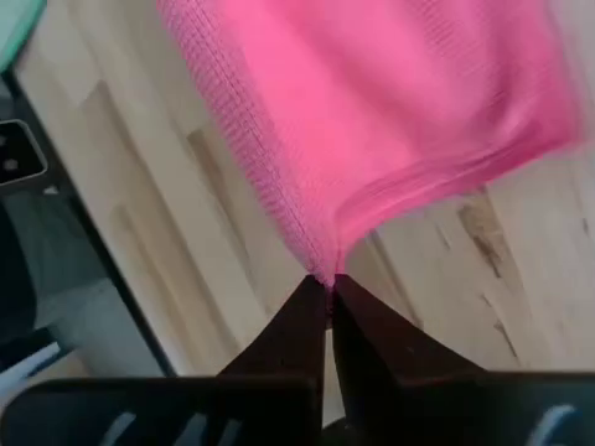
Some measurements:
Question: Compare the depth of the surface at [589, 217] and the surface at [493, 265]; which is closer to the camera?
Answer: the surface at [589, 217]

Question: Estimate how far from the lens the surface at [3, 56] is. I need it in m.
Answer: 0.261m

Question: Is the surface at [169, 351] at a shallower depth than the surface at [340, 166]? Write 1 for yes and 0 for no.
Answer: 0

